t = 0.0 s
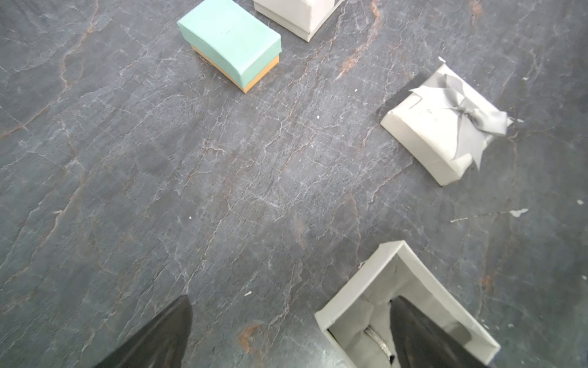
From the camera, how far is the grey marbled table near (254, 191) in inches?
6.8 inches
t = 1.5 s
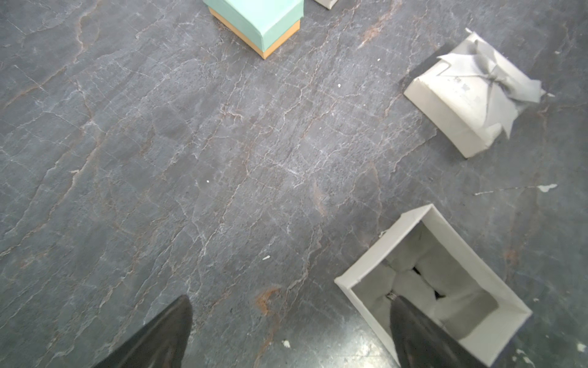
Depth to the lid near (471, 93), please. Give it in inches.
6.3 inches
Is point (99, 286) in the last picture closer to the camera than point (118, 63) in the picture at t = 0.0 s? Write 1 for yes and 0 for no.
1
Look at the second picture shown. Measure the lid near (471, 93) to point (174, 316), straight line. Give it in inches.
9.1 inches
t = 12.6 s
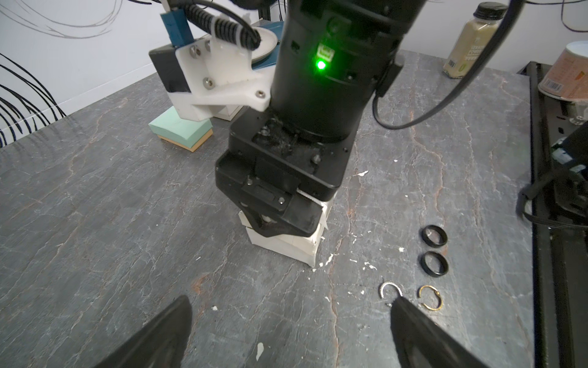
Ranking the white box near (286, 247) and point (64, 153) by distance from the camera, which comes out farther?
Point (64, 153)
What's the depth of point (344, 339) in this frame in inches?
7.0 inches
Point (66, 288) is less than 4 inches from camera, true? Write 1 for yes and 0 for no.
0
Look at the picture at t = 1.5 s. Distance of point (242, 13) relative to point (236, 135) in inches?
3.6 inches
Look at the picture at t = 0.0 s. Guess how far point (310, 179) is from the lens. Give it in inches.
6.9 inches
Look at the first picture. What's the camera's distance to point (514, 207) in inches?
6.8 inches
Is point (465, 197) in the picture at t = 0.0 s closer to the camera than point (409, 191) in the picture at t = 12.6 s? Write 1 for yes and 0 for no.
1
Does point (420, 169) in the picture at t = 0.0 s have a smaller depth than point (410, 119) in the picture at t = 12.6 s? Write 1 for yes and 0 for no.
1
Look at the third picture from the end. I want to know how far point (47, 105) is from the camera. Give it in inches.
7.5 inches
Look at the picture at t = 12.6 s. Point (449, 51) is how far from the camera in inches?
19.9 inches
